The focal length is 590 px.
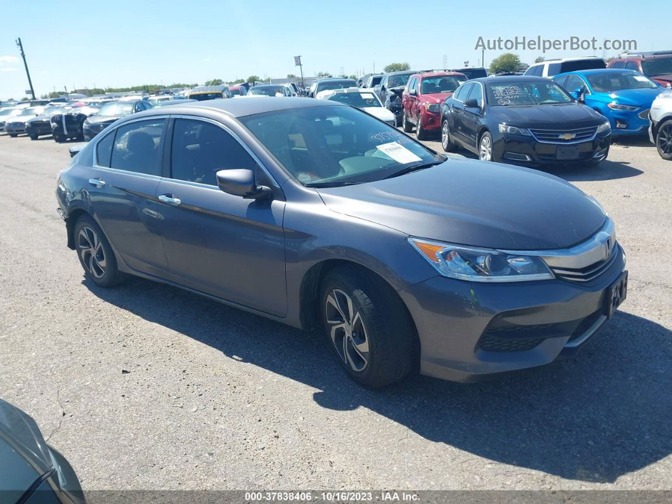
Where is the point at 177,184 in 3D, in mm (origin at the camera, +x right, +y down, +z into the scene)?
(-1174, -501, 4375)

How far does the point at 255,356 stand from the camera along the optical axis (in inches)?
160

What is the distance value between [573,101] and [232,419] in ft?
29.0

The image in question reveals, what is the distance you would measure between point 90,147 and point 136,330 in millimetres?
1990

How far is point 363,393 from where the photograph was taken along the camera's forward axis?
350 cm

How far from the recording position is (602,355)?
367 centimetres

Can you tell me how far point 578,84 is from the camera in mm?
13344

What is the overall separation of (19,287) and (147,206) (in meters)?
2.28

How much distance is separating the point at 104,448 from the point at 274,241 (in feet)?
4.94

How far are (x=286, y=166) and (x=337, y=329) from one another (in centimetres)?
112

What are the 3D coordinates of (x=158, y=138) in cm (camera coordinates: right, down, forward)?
(-141, -90, 470)

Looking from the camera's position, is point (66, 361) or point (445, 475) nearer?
point (445, 475)

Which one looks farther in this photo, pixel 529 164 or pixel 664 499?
pixel 529 164

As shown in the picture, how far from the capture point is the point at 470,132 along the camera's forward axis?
35.3 feet

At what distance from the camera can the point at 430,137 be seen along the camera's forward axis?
15578mm

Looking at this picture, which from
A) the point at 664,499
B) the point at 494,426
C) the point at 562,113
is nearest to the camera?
the point at 664,499

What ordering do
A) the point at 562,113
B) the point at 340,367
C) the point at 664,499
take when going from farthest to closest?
the point at 562,113, the point at 340,367, the point at 664,499

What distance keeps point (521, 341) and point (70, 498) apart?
2.13m

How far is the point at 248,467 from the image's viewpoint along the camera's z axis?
293cm

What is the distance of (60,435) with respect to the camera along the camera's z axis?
333 centimetres

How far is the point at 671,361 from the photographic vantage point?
3.54 m

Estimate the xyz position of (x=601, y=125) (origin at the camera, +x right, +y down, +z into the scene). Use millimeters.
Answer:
(4129, -1969, 9187)

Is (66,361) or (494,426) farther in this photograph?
(66,361)
